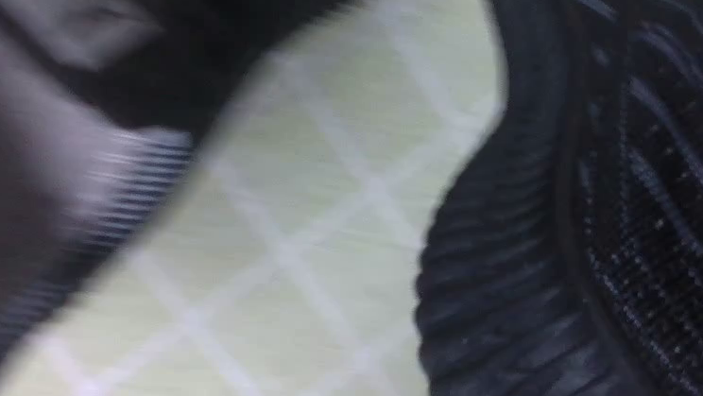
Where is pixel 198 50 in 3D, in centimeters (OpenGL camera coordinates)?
(-3.6, 3.5, -21.3)

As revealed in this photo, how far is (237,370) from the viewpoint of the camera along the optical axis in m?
0.312

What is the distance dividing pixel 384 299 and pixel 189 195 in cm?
7.9

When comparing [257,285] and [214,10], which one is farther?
[257,285]

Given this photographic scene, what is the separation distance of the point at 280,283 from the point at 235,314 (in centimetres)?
1.9

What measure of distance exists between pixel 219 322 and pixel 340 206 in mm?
59

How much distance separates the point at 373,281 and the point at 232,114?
78mm

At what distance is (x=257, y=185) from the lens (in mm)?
308

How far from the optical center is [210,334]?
30.9 centimetres

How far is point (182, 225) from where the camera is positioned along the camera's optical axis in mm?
304

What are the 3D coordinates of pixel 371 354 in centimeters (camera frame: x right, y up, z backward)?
(0.8, -5.9, -32.1)

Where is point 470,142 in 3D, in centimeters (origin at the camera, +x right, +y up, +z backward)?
(4.5, 2.1, -32.2)

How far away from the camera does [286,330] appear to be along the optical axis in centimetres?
31.4

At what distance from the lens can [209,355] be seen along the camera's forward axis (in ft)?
1.016

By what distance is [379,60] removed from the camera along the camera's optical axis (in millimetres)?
312

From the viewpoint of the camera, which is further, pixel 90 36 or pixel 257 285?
pixel 257 285

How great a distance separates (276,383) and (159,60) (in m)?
0.148

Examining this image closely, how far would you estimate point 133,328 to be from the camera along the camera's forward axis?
0.304m

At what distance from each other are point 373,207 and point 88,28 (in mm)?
141

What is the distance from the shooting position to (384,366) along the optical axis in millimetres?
323
